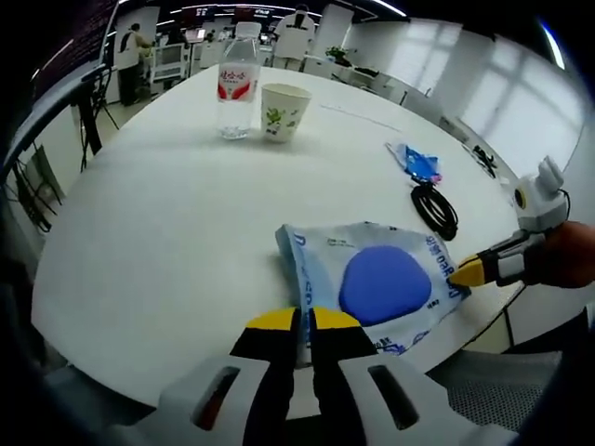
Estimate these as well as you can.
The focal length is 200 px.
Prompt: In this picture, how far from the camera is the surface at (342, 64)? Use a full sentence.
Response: The camera is separated from the surface at (342, 64) by 98.1 inches.

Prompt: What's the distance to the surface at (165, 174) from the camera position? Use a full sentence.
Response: In camera coordinates, the surface at (165, 174) has a depth of 7.5 inches.

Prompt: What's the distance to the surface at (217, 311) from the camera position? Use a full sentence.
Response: From the lens, the surface at (217, 311) is about 5.0 inches away.

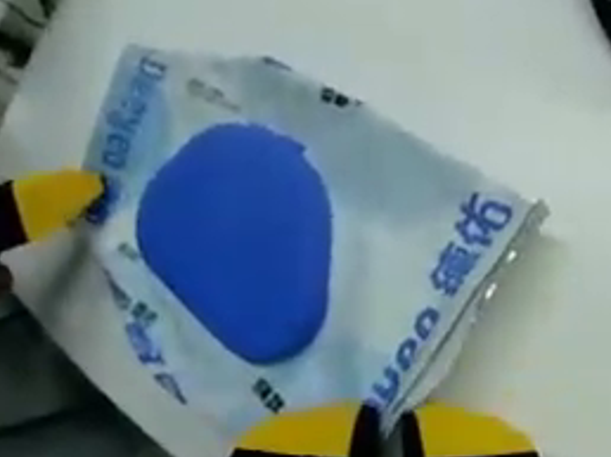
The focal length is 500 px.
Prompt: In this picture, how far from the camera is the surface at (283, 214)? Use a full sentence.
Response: The camera is separated from the surface at (283, 214) by 6.4 inches.

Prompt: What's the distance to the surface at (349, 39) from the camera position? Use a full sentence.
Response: In camera coordinates, the surface at (349, 39) has a depth of 7.5 inches.

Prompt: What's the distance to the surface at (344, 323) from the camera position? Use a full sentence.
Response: From the lens, the surface at (344, 323) is about 5.4 inches away.

